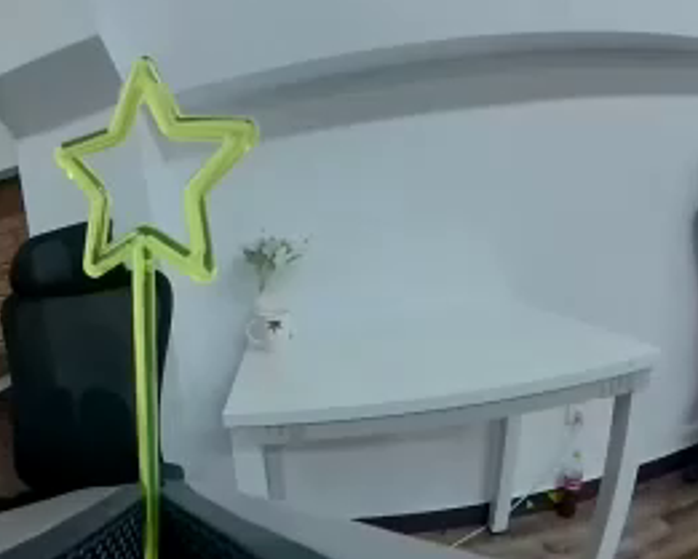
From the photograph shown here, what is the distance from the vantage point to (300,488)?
1.298m

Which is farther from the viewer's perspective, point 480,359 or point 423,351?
point 423,351

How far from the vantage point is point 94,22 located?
2.491ft

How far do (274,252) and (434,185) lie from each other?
52.3 centimetres

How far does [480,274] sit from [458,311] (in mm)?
129

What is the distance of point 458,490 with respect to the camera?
4.574 feet

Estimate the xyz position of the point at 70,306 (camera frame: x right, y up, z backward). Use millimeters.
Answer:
(-653, -66, -810)

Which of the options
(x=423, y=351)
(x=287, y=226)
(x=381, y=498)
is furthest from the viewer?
(x=381, y=498)

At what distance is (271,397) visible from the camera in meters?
0.716

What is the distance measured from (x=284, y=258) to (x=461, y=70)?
79.5 centimetres

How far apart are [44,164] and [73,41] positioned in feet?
1.239

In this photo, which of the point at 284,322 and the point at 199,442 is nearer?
the point at 284,322

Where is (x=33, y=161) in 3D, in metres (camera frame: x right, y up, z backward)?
(-0.875, 0.369, -0.898)

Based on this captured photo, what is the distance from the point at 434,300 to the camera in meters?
1.290

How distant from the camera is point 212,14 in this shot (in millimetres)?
972

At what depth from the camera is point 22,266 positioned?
76.7 cm

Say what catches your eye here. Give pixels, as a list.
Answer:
- stick (151, 413)

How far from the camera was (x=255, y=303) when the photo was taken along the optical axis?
1.145m
